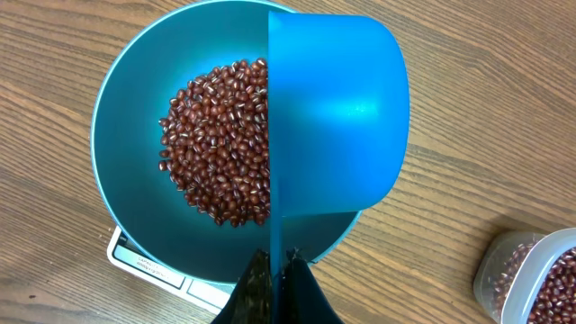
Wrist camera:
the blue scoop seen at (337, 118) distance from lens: 9 cm
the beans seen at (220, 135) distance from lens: 21 cm
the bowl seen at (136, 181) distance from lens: 19 cm
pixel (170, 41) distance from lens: 18 cm
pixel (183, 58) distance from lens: 20 cm
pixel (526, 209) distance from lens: 28 cm
